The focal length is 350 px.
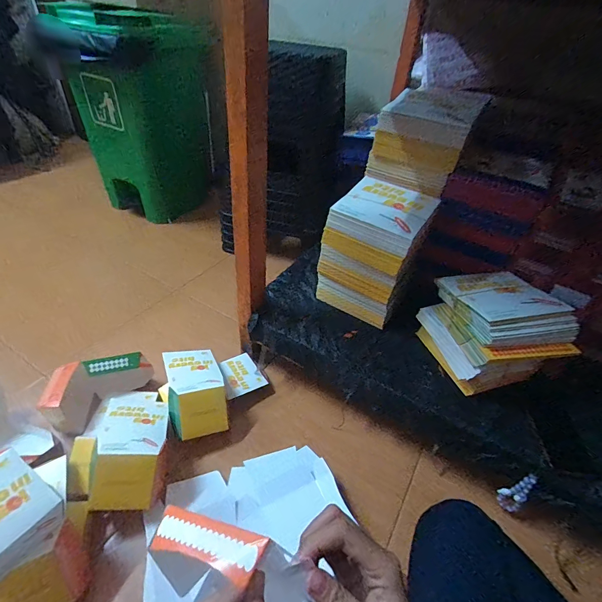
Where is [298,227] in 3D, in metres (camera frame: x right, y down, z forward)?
(-0.008, -0.248, 1.177)

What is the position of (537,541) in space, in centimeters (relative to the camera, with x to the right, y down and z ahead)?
(41.2, 41.8, 60.8)

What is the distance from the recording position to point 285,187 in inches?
44.82

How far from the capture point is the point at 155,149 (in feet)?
3.95

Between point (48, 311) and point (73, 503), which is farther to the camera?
point (48, 311)

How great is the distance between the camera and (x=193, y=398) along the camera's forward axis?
67.5 centimetres

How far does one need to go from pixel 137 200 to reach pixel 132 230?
0.413 feet

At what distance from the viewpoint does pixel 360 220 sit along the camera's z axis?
0.67 meters

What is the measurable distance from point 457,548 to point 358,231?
0.56m

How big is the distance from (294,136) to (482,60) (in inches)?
20.15

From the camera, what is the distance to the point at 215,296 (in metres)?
1.06

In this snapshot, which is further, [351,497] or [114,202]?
[114,202]

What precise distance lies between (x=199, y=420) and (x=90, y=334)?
0.46 metres

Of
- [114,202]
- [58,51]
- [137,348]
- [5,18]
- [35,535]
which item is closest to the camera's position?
[35,535]

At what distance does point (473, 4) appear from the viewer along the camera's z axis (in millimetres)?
852

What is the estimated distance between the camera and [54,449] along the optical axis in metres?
0.65

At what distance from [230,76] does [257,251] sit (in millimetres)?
291

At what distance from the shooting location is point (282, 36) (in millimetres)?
1281

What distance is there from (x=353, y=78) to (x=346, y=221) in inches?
31.03

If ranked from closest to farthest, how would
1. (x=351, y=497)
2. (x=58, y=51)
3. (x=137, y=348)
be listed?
1. (x=351, y=497)
2. (x=137, y=348)
3. (x=58, y=51)

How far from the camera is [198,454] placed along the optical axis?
26.60 inches

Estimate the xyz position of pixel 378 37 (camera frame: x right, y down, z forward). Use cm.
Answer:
(23.7, -80.6, 106.5)

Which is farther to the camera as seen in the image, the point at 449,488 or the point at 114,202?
the point at 114,202
